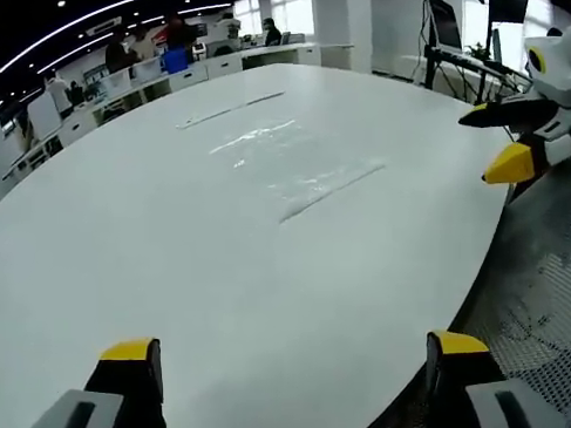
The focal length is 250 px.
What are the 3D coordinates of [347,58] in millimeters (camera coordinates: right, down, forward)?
(1041, -2681, 3552)

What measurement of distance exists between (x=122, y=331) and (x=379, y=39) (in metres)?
5.388

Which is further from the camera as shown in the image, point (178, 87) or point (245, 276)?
point (178, 87)

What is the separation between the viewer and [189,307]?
7.26 inches

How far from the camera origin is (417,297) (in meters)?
0.171

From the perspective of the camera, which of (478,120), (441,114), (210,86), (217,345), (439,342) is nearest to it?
(439,342)

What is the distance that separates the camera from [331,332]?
6.33 inches

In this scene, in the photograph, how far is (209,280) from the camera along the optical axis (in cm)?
20.4

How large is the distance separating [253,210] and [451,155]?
0.325 meters

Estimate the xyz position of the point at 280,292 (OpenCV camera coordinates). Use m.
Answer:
(-0.004, 0.062, 0.190)

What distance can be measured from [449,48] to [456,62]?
0.100 meters

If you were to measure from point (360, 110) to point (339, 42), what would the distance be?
4.395 meters

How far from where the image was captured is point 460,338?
0.077 metres

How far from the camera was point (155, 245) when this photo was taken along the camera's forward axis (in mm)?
241

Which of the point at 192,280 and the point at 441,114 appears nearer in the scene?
the point at 192,280

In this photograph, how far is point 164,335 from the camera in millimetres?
165

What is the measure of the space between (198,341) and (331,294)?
0.109m

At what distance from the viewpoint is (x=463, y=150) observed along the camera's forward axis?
0.342 m

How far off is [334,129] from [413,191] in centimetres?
19.7

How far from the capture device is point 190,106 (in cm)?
66.7

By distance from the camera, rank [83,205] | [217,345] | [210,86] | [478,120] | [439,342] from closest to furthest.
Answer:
[439,342] → [217,345] → [478,120] → [83,205] → [210,86]

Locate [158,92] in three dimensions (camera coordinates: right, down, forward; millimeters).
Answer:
(-1389, -1349, 2234)

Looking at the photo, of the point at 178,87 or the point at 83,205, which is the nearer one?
the point at 83,205
